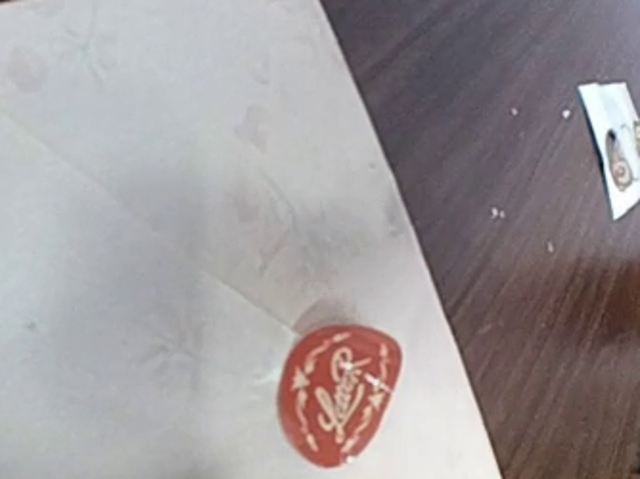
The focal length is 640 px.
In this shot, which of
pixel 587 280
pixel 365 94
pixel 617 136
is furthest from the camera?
pixel 617 136

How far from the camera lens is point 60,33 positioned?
0.304 ft

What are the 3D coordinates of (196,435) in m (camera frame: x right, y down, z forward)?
(-0.019, 0.031, 0.098)

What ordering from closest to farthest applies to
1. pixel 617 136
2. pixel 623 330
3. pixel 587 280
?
pixel 587 280 → pixel 623 330 → pixel 617 136

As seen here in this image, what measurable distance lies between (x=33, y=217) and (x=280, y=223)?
4.9 cm

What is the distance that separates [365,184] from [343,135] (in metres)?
0.012

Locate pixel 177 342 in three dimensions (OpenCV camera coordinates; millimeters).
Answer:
(-22, 16, 99)

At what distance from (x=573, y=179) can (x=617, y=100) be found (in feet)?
0.414

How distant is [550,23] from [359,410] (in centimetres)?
22.9

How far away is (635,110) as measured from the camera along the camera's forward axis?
383 millimetres

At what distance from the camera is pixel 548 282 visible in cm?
21.6

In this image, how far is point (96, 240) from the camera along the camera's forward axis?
9.1cm

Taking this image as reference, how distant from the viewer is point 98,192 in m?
0.093

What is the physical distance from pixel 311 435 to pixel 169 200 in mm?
50

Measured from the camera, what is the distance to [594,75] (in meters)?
0.320

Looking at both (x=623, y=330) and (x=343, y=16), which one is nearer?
(x=343, y=16)

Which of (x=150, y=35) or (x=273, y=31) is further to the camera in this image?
(x=273, y=31)

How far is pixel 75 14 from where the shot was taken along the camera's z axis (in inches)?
3.74

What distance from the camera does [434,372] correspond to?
153mm

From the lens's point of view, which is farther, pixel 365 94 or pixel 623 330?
pixel 623 330

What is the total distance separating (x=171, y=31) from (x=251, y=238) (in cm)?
4.0

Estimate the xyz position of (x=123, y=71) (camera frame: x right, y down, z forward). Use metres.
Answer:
(-0.032, -0.028, 0.100)

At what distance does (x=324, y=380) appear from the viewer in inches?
4.68
